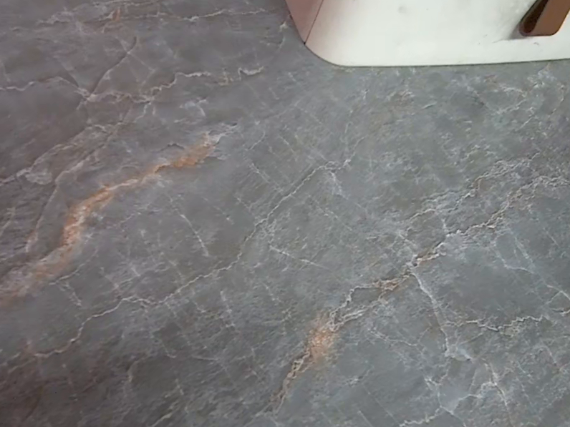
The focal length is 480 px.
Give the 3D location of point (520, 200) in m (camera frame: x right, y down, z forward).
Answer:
(0.132, -0.005, 0.288)

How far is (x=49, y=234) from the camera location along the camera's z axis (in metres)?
0.19

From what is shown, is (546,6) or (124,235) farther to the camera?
(546,6)

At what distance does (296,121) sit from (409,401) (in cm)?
14.3

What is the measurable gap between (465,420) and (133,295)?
151 millimetres

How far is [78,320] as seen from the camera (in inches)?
6.95

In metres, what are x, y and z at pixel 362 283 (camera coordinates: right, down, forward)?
(0.035, 0.032, 0.226)

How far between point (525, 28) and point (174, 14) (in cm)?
20.9

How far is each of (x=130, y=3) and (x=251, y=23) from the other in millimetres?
67

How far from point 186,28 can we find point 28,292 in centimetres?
16.1

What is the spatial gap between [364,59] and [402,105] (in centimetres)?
3.3

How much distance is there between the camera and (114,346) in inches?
6.92

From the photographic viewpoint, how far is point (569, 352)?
0.24 metres

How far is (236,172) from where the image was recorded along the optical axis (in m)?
0.23

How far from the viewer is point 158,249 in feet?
0.66

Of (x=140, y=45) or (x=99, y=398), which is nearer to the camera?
(x=99, y=398)

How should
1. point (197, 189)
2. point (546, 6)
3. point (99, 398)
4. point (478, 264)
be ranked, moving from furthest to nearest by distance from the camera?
point (546, 6) > point (478, 264) > point (197, 189) > point (99, 398)

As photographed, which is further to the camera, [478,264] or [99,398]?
[478,264]

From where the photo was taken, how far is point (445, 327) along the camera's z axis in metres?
0.23

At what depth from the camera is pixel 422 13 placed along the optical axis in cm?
28.2

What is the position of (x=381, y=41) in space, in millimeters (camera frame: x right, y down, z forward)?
(52, -88, 288)

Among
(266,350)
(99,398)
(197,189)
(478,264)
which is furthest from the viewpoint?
(478,264)

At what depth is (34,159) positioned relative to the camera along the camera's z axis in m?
0.20
